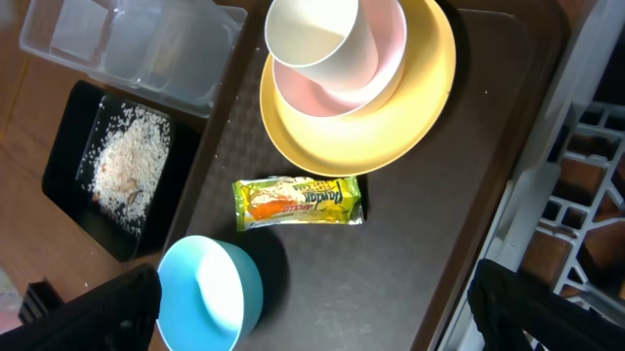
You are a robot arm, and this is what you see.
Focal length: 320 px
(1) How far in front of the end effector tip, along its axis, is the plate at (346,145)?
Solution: 20.6 centimeters.
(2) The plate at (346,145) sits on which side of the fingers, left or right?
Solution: Right.
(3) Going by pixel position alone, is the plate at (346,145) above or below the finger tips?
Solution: Above.
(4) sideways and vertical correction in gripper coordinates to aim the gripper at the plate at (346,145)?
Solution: Right by 3.2 centimeters / down by 2.7 centimeters.
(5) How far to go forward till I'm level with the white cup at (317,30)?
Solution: 18.1 centimeters.
